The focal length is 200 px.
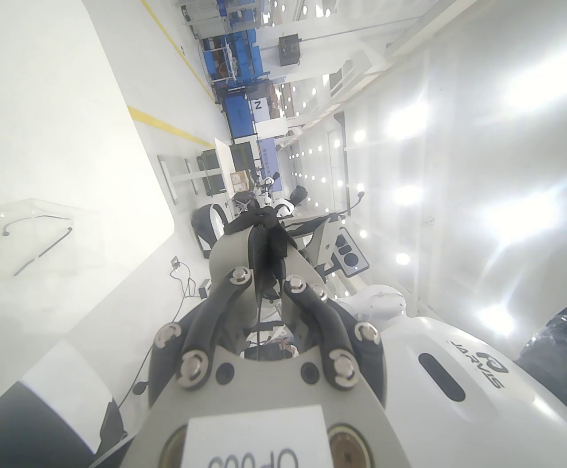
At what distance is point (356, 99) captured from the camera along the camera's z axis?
526.4 cm

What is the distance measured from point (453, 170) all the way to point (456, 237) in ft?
3.88

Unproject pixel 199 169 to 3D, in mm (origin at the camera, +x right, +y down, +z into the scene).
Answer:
(-1118, -949, 2995)

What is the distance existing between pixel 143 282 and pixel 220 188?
1.97m

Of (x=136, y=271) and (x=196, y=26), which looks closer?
(x=136, y=271)

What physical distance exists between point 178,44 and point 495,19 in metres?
4.62

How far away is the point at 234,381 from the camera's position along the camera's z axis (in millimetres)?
62

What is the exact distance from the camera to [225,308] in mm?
85

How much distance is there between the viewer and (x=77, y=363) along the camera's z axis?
0.59 m

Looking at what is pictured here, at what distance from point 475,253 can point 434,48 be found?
3.57 meters

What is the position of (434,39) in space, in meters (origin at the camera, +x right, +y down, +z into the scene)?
(2.776, -3.320, 3.395)

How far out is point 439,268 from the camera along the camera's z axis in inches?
153.81

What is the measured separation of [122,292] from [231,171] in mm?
1688

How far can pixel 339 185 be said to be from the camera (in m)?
6.34

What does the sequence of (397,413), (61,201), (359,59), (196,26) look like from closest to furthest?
(397,413) < (61,201) < (196,26) < (359,59)

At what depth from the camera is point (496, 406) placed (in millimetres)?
251

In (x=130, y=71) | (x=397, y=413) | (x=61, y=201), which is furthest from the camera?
(x=130, y=71)

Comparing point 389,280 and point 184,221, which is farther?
point 389,280

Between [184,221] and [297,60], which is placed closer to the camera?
[184,221]

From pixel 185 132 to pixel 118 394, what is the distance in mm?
2888

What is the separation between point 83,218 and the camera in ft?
1.12

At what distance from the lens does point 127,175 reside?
47.6cm

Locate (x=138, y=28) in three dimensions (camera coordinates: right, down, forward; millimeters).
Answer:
(-1428, -2178, 2107)
